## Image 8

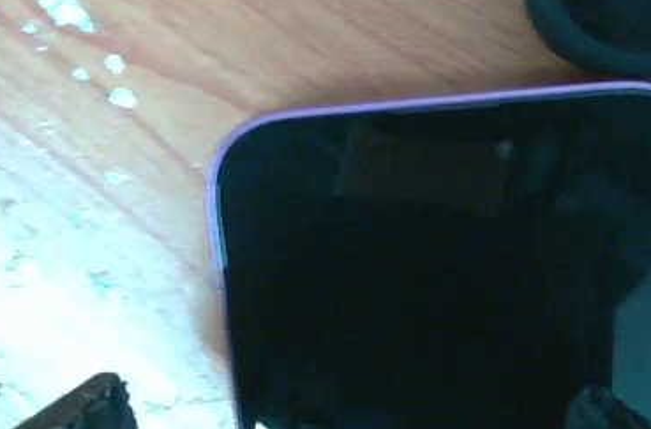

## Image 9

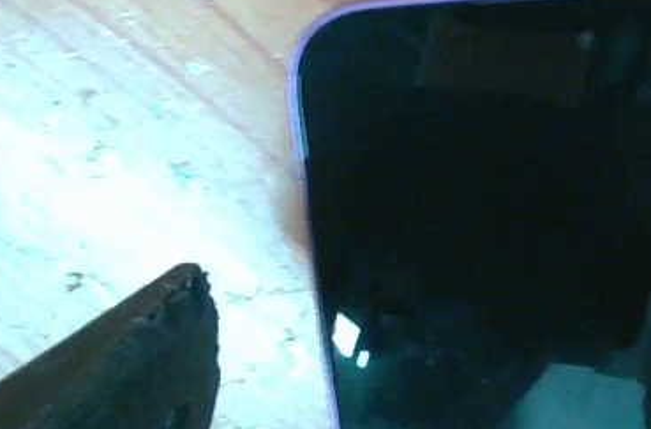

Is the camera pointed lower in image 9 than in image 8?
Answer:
yes
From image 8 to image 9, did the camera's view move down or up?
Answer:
down
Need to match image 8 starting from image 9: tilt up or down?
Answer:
up
